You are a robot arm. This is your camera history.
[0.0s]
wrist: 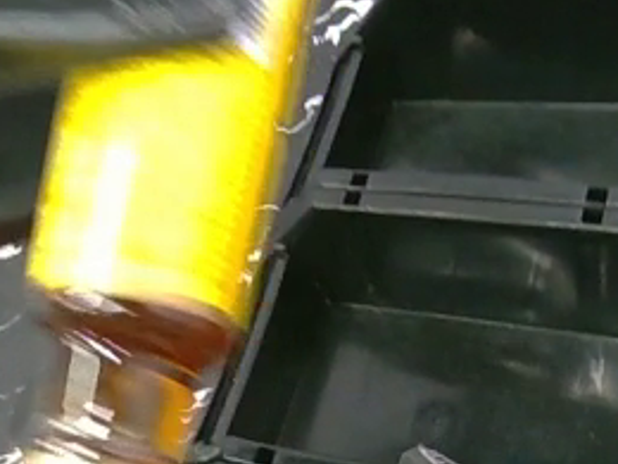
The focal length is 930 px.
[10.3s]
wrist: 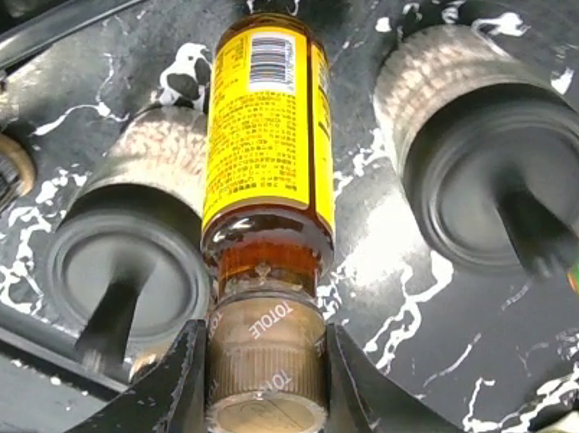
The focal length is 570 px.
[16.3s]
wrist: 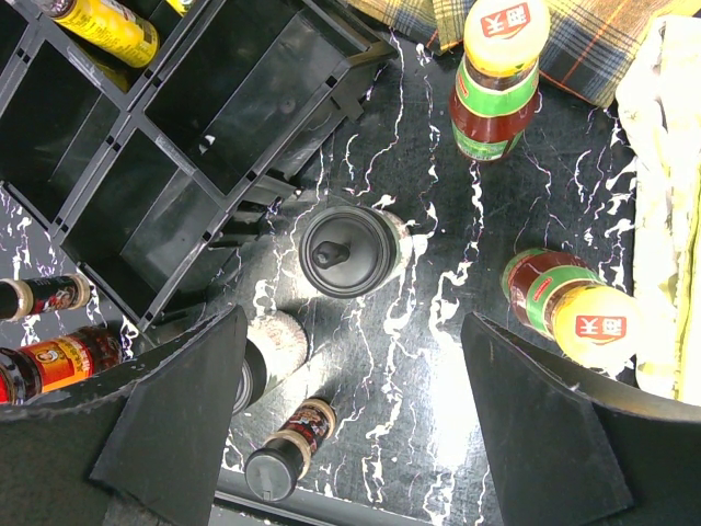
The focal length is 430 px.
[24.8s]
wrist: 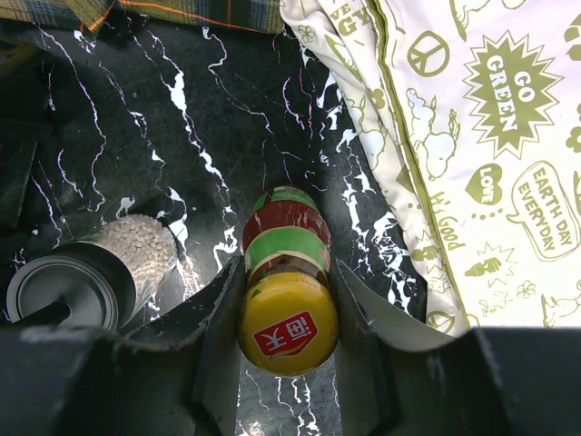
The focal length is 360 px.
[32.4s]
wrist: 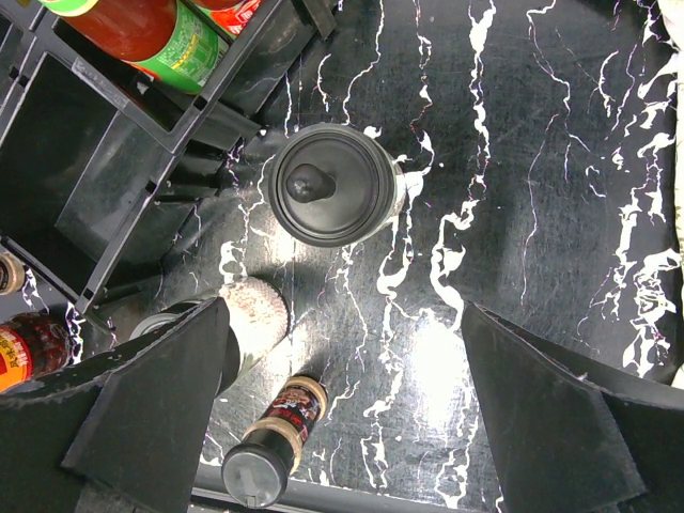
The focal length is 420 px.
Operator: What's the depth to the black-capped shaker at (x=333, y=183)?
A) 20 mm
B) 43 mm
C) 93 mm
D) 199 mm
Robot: D) 199 mm
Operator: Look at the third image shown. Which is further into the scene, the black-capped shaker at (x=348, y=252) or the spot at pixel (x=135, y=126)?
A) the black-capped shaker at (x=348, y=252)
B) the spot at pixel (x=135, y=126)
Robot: B) the spot at pixel (x=135, y=126)
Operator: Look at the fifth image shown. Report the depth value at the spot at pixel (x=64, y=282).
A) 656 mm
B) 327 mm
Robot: B) 327 mm
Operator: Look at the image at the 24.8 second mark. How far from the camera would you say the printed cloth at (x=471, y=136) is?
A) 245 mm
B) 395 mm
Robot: A) 245 mm
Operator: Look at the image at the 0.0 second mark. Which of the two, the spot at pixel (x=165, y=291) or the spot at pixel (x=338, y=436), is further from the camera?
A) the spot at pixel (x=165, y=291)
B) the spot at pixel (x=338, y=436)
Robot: B) the spot at pixel (x=338, y=436)
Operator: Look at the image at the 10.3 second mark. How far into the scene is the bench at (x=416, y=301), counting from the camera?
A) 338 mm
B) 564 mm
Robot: A) 338 mm
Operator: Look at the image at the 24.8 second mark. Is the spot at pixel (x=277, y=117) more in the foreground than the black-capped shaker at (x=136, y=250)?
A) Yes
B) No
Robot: B) No
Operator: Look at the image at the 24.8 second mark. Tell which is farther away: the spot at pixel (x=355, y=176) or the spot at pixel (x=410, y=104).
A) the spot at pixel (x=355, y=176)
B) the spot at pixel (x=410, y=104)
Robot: A) the spot at pixel (x=355, y=176)
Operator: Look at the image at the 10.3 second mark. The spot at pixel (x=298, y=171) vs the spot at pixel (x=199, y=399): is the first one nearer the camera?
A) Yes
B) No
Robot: B) No
